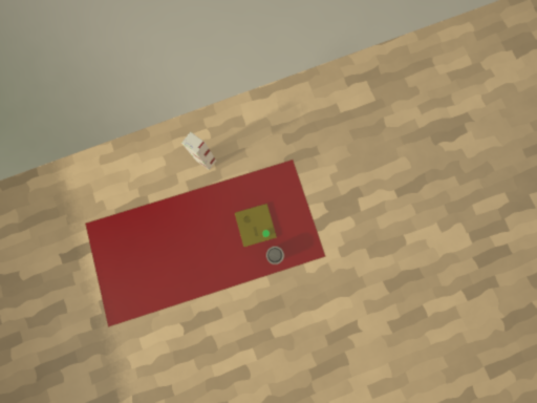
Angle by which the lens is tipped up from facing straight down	9 degrees
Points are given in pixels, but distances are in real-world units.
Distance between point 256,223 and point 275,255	7.7 cm
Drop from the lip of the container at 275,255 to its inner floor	3.6 cm
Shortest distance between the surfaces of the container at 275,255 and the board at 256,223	1.7 cm
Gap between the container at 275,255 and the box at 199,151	21.0 cm
